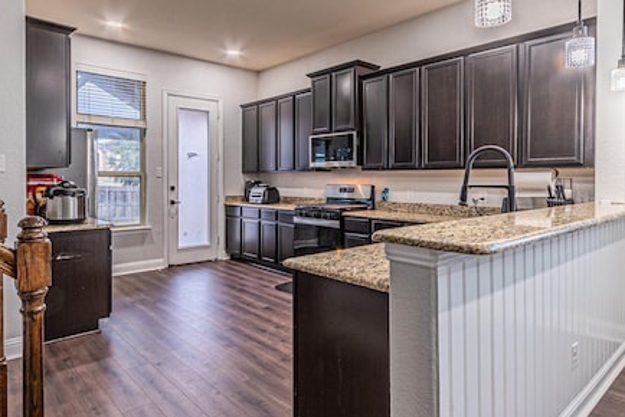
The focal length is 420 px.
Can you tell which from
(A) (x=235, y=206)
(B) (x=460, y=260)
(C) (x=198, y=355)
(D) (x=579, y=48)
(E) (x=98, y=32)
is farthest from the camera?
(A) (x=235, y=206)

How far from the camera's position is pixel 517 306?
5.44 feet

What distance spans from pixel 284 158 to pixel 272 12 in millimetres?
2019

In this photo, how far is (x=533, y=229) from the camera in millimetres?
1492

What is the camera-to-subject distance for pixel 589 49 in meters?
2.34

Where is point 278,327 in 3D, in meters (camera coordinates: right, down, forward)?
(-0.29, 0.95, 3.43)

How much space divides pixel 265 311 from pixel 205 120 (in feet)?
10.6

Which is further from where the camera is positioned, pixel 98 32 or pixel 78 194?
pixel 98 32

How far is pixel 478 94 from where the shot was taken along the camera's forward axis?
11.8ft

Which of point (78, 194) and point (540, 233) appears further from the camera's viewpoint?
point (78, 194)

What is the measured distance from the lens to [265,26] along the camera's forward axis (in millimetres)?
4491

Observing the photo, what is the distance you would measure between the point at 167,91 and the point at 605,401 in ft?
17.2

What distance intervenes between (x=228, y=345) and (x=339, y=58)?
3797 mm

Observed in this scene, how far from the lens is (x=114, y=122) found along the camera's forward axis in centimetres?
489

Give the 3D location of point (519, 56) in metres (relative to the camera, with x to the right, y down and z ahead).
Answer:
(1.61, -1.20, 3.34)

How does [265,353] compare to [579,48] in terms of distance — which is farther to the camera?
[265,353]

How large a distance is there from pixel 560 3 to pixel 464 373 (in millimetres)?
3353

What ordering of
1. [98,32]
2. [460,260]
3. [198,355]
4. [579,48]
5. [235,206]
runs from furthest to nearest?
[235,206] > [98,32] > [198,355] > [579,48] > [460,260]

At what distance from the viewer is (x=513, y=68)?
11.1ft

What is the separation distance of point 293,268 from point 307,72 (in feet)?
14.7

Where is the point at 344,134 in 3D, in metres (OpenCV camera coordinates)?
(0.35, -0.85, 4.73)

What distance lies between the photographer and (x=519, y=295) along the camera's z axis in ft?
5.45

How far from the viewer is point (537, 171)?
11.9 ft
